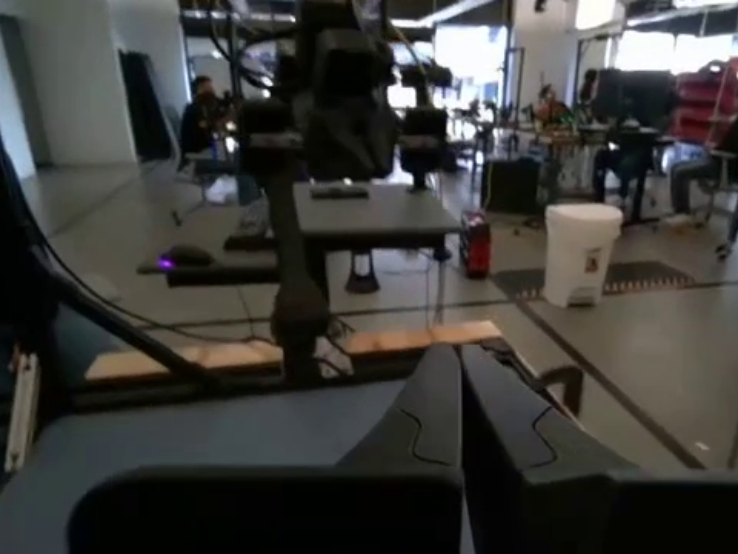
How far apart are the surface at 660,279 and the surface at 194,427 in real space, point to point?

3620 millimetres

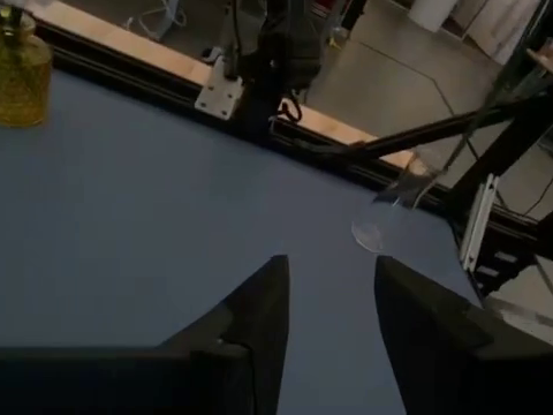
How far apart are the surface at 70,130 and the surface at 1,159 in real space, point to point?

79 millimetres

